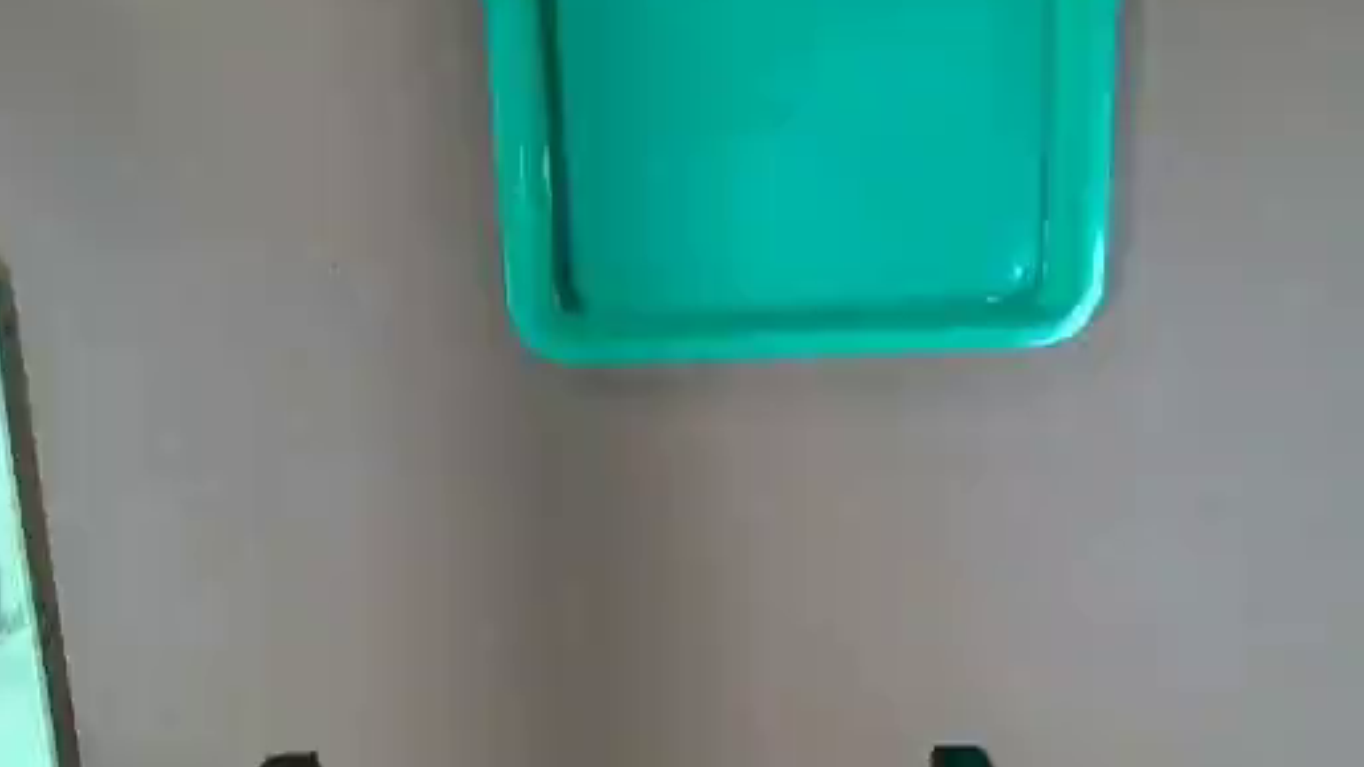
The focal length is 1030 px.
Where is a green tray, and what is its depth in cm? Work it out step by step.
Position in the image: (805, 83)
Opposite edges: (494, 113), (1112, 91)
Span in the image = sqrt((1112 - 494)**2 + (113 - 91)**2) = 618 px
True span ~ 33.6 cm
Distance = focal length * true span / span in the image = 1030 * 33.6 / 618 = 56.0 cm
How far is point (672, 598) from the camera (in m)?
0.638
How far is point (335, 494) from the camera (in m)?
0.624
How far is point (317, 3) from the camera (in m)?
0.564
